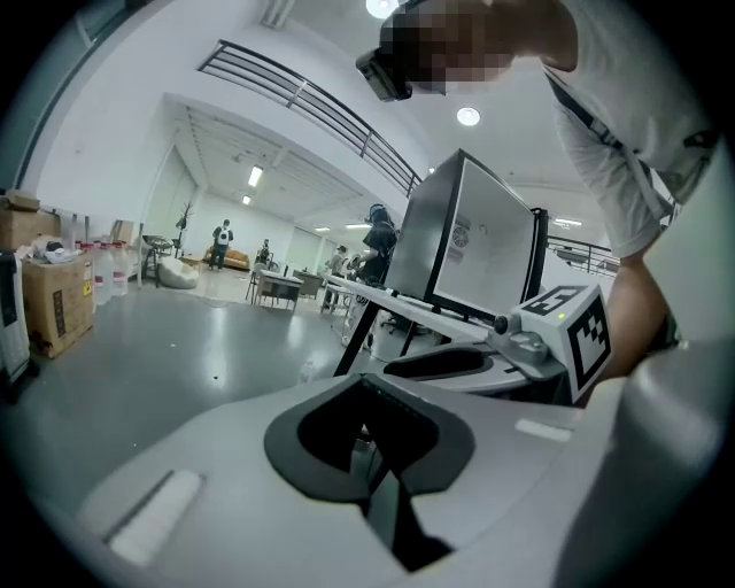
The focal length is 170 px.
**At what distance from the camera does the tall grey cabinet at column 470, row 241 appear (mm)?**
658 mm

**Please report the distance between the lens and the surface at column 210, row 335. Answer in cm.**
117.6 cm

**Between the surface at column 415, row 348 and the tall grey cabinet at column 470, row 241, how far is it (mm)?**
2263 mm

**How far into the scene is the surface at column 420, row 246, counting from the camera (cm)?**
51.0 cm

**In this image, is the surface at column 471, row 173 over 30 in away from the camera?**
nope

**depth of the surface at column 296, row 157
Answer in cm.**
265.9 cm

